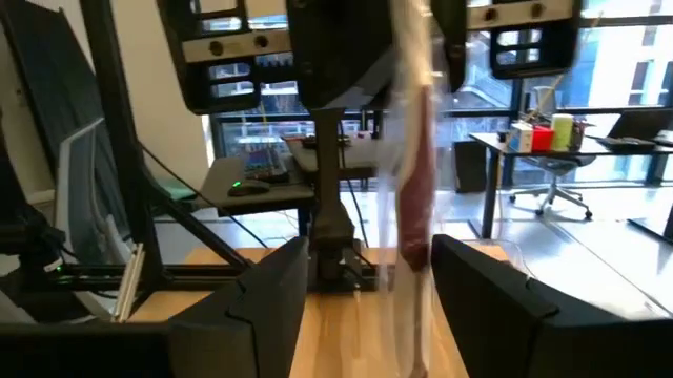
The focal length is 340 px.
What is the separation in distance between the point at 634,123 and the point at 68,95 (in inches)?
158.34

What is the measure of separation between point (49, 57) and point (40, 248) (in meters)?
2.360

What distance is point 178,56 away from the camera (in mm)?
154

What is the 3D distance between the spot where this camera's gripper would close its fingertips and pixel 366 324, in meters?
0.523

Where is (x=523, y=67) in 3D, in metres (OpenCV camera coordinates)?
(0.091, -0.061, 0.172)

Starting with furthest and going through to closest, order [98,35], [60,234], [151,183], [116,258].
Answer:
[116,258] > [60,234] > [151,183] > [98,35]

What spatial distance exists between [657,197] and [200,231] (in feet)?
14.444

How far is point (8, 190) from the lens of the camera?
657 millimetres

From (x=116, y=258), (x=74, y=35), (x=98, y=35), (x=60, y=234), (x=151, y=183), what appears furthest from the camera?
(x=74, y=35)

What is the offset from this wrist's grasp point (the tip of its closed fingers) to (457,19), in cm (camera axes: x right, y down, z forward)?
(3.7, -8.9, 3.2)

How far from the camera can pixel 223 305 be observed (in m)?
0.062

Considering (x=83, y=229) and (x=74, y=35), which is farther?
(x=74, y=35)

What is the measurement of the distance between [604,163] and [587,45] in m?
1.209

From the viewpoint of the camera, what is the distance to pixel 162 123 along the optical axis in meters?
3.390

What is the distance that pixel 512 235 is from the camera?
2.832 m

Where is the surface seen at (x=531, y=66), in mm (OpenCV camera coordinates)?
(95, -62, 171)

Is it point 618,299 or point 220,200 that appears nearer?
point 220,200

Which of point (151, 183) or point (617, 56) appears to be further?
point (617, 56)

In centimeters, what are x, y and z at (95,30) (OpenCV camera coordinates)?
(-39.5, -25.1, 53.6)

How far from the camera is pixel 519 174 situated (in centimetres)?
359.0

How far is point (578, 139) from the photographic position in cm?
216.8

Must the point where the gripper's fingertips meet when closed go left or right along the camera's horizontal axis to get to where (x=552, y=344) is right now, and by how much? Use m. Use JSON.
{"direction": "right", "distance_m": 0.023}

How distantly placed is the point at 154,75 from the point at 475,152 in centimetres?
326.1

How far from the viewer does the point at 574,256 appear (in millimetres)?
2499

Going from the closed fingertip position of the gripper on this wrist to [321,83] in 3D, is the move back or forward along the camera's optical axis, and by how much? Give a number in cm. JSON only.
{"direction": "forward", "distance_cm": 3.8}

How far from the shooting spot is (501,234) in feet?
9.370

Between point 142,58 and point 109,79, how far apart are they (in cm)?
322.1
